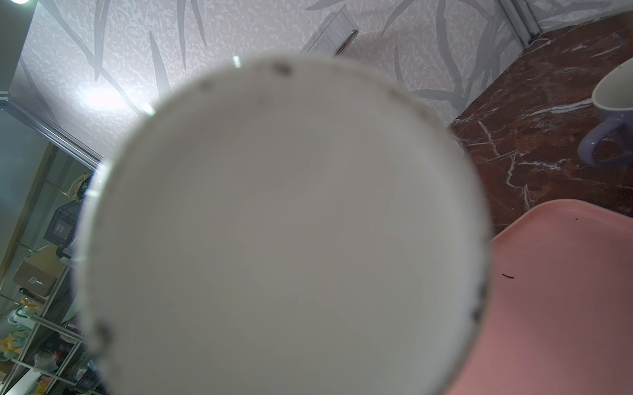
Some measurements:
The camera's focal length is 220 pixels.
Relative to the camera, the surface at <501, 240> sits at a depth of 31cm.
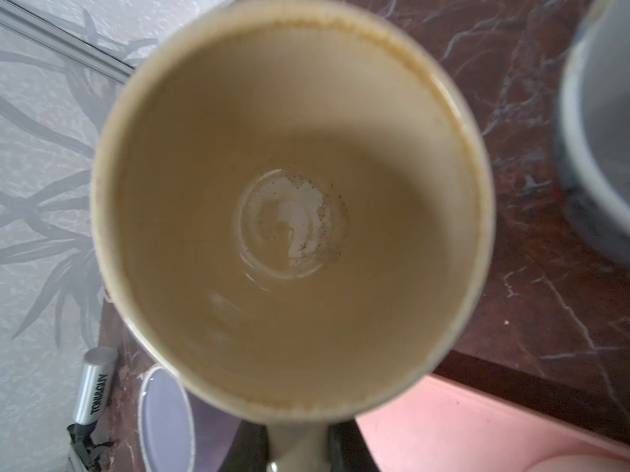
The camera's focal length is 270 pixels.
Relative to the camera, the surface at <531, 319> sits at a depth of 14cm.
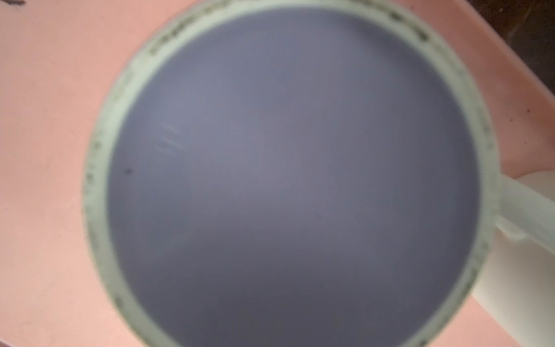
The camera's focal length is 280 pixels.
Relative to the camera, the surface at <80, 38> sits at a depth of 12cm.
